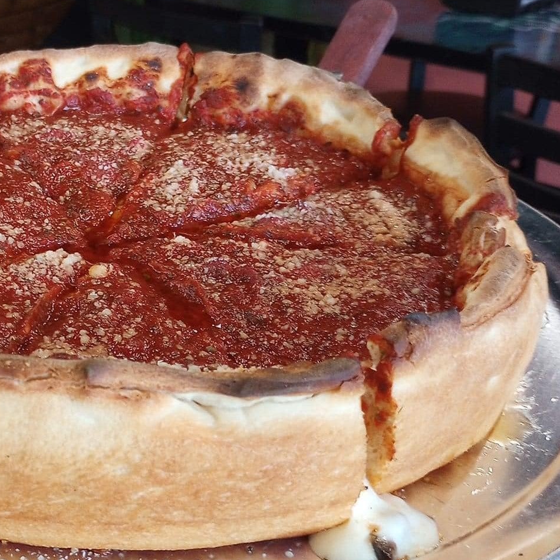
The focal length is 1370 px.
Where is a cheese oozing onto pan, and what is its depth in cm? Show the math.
Location: (376, 534)
Opposite edges: (310, 546), (435, 523)
Size in pixels = √((435 − 310)² + (546 − 523)²) = 127 px
Actual size ≈ 3.9 cm
Distance = focal length × actual size ÷ size in pixels = 1370 × 3.9 ÷ 127 = 42.1 cm
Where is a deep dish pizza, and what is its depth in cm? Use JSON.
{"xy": [108, 292], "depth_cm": 49.7}
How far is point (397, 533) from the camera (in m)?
0.417
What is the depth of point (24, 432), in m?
0.406
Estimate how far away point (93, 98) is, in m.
0.669
